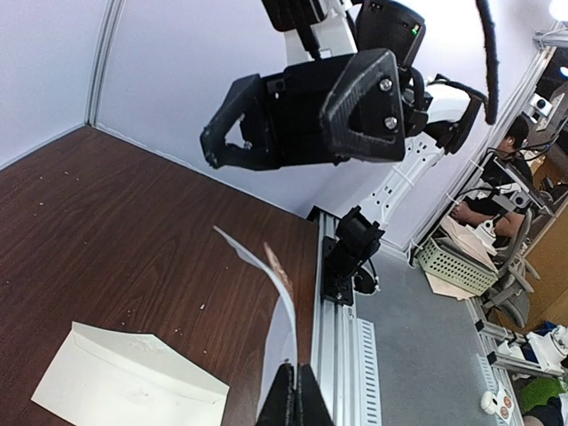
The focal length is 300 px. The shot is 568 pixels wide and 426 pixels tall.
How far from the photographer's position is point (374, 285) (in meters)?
0.643

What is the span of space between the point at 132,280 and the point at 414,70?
18.05 inches

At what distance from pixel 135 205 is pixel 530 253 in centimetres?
317.4

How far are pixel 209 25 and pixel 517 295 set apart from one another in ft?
7.793

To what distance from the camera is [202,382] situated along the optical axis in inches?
13.00

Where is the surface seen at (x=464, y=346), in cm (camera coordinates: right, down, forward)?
(42.0, 30.2, 60.1)

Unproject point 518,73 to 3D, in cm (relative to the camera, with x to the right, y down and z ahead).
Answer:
(56.6, -37.1, 53.3)

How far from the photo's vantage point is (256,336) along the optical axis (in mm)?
426

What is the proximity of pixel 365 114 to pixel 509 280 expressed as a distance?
210.6 cm

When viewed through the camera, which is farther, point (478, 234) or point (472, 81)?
point (478, 234)

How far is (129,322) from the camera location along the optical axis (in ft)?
1.148

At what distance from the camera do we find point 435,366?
0.514 m

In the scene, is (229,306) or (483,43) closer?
(229,306)

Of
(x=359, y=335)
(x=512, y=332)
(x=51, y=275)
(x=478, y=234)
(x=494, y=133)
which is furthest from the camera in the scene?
(x=478, y=234)

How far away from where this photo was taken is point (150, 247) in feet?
1.539

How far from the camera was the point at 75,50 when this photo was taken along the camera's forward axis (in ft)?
1.692

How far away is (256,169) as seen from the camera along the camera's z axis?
0.173 meters

